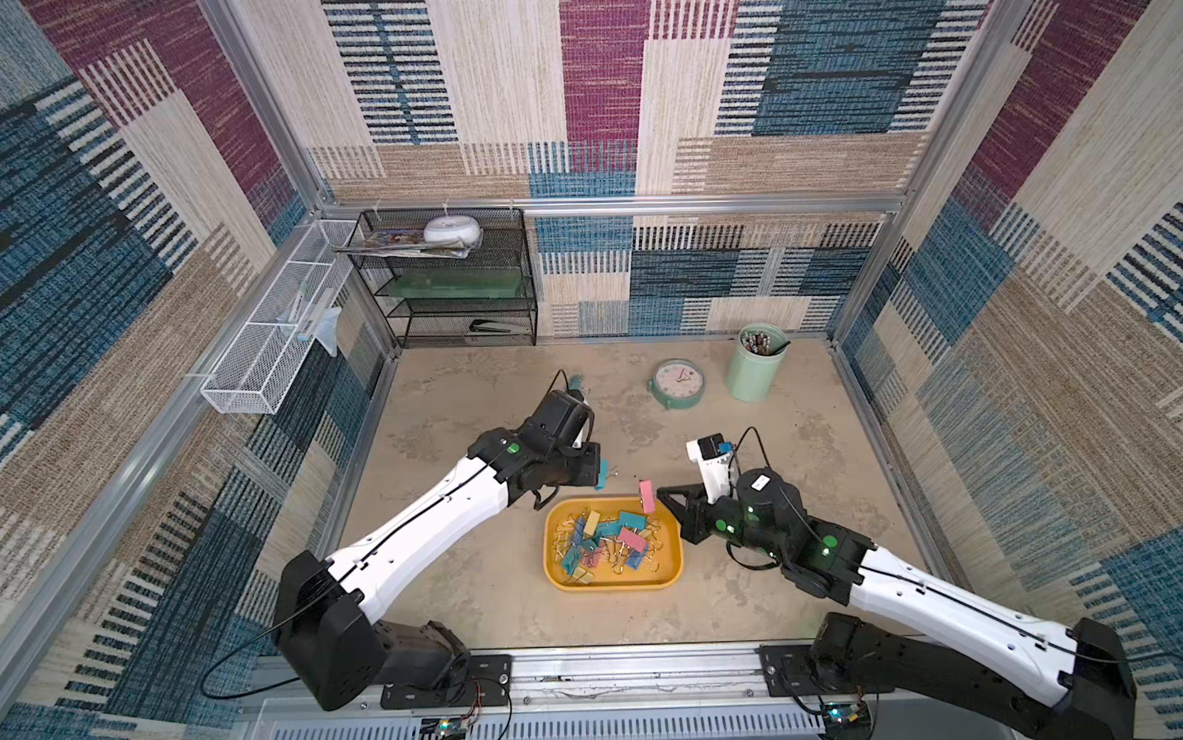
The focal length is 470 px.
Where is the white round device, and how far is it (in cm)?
(451, 228), 90.8 cm
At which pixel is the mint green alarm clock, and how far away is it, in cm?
(674, 383), 110.0 cm
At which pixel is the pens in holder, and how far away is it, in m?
(759, 343), 0.977 m
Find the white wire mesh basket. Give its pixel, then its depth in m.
(254, 375), 0.712 m
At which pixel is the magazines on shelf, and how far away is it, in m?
(384, 243), 0.928 m
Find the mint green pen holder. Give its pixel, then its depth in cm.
(752, 377), 105.3 cm
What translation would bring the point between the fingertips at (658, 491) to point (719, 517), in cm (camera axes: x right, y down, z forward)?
7.1, 1.3, -10.0
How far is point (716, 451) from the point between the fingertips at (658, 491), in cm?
13.8
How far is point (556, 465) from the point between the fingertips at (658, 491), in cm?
20.0
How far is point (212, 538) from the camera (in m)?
0.693
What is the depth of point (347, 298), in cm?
107.6
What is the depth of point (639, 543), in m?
0.862
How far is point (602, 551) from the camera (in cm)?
86.8
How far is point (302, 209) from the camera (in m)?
0.919
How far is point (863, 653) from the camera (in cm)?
62.4
